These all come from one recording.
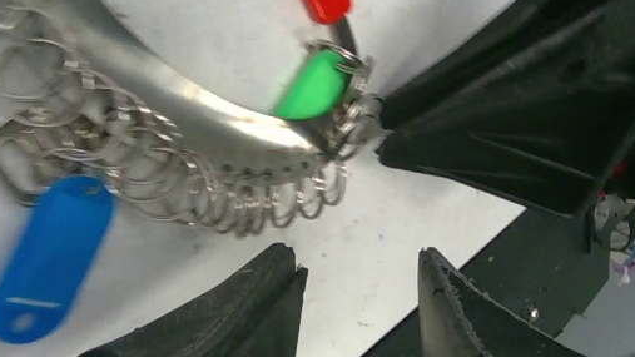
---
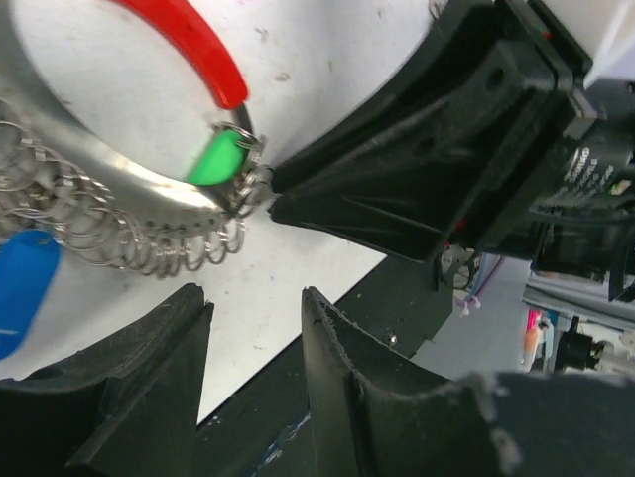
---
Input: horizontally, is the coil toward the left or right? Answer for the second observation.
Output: left
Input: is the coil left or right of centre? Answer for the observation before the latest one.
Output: left
